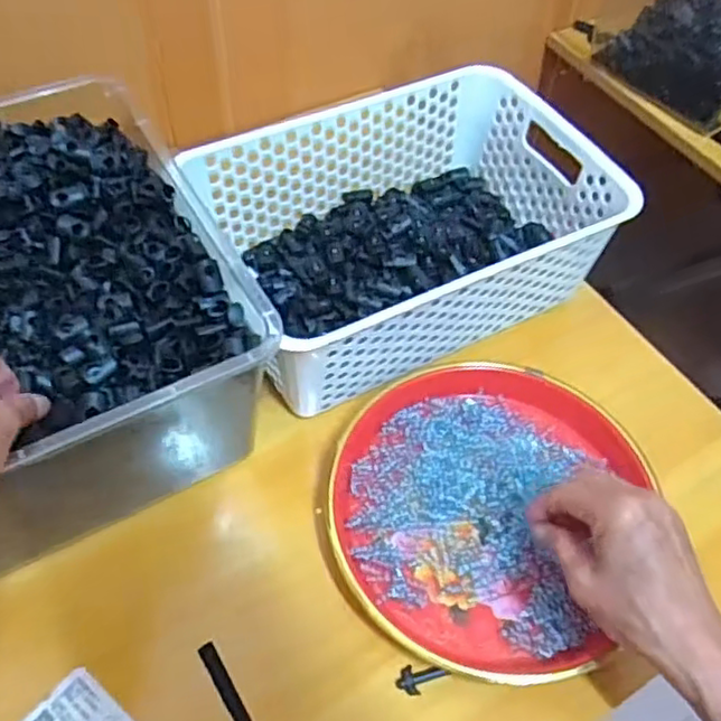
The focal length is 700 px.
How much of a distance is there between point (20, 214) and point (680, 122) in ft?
2.184

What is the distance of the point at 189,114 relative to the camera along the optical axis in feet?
2.297

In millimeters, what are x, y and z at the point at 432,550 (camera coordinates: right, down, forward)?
(48, 126, 469)

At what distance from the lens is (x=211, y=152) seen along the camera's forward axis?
21.04 inches

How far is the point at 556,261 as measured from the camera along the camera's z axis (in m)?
0.522

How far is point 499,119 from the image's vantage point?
623 mm

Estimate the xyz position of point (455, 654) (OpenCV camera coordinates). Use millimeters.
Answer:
(58, 180, 432)

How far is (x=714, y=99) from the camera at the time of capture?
72.9 cm

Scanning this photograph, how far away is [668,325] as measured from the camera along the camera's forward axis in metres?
1.160

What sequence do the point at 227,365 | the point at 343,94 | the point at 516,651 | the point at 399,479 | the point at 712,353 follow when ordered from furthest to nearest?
the point at 712,353, the point at 343,94, the point at 399,479, the point at 516,651, the point at 227,365

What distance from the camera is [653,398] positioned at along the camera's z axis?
55.8 cm

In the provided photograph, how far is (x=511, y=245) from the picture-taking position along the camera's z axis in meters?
0.586

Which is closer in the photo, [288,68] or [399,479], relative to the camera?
[399,479]

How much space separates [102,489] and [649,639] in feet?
1.151

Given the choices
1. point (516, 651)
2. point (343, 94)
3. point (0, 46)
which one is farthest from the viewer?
point (343, 94)

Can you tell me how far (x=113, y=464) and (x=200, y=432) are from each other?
6.3 cm

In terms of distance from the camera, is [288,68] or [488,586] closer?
[488,586]

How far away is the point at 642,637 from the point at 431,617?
134 mm

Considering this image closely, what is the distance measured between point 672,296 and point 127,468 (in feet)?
3.094

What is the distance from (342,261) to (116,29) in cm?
32.3

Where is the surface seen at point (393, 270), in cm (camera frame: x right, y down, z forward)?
(2.6, -7.2, 56.4)

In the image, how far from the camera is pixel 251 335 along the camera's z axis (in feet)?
1.346

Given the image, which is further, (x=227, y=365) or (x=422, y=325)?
(x=422, y=325)
